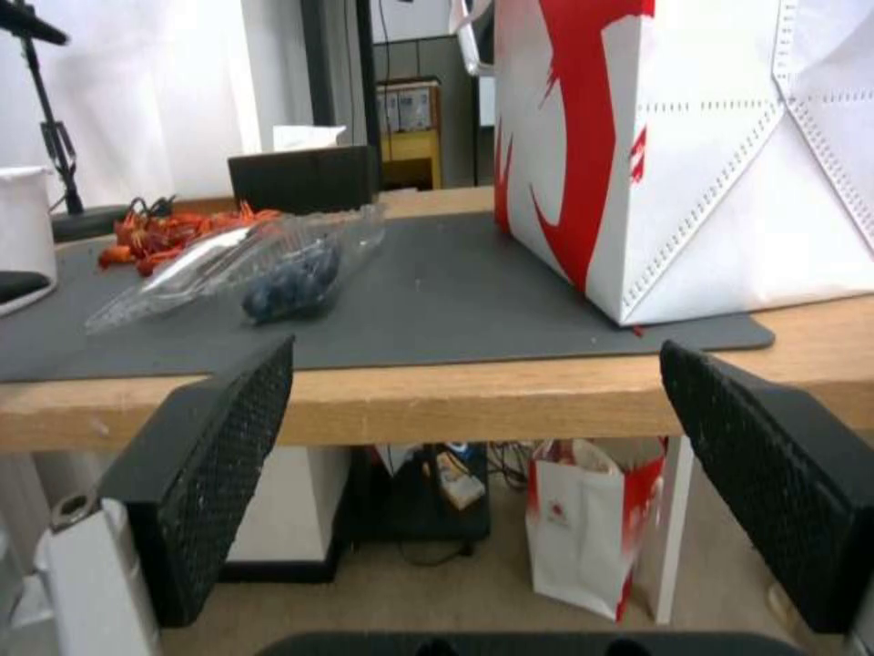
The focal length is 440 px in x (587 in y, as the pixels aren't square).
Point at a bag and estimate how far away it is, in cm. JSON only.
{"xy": [593, 497], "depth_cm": 97.3}
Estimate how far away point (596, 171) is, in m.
0.28
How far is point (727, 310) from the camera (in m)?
0.28
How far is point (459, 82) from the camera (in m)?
2.56
